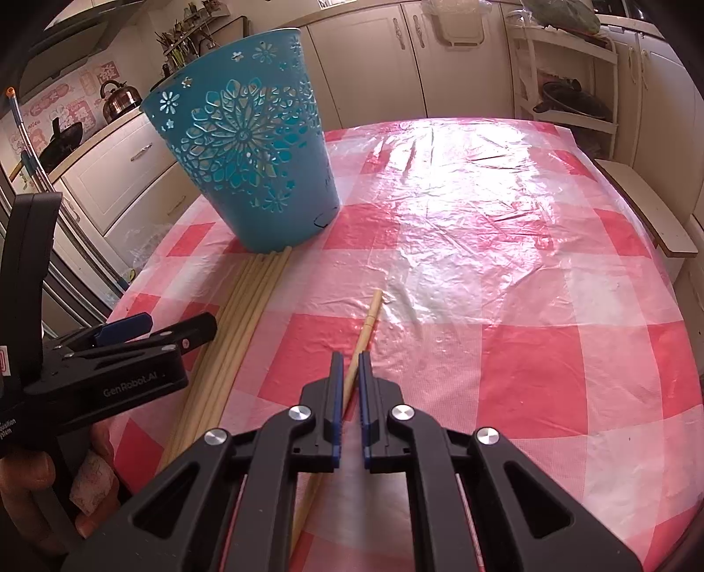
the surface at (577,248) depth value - 0.132 m.
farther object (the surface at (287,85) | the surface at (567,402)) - The surface at (287,85).
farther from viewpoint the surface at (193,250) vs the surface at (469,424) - The surface at (193,250).
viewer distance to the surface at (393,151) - 0.279 m.
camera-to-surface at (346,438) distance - 0.109 m.
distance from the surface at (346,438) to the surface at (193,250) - 0.258 m.
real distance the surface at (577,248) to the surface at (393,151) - 0.225 m.
